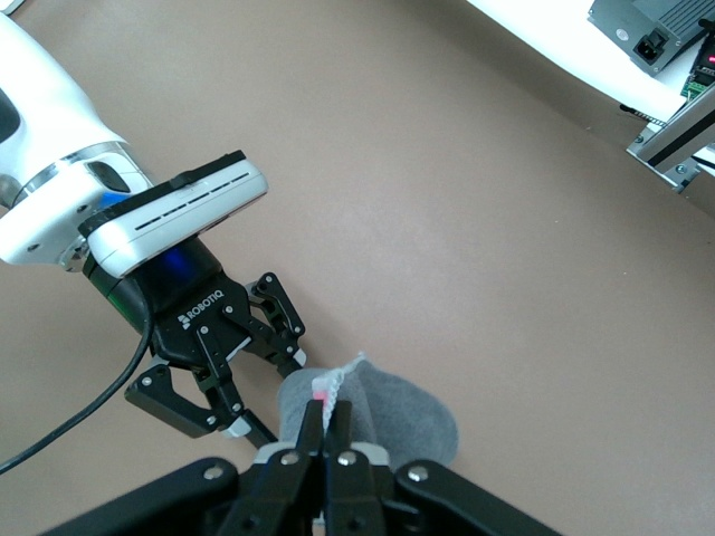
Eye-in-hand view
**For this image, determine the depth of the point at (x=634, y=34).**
roughly 53.4 cm

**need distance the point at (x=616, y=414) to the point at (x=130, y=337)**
roughly 57.9 cm

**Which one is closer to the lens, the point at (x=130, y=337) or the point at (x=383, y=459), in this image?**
the point at (x=383, y=459)

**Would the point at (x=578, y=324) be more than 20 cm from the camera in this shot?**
yes

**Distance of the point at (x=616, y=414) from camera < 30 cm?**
no

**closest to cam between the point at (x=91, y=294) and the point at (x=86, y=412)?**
the point at (x=86, y=412)

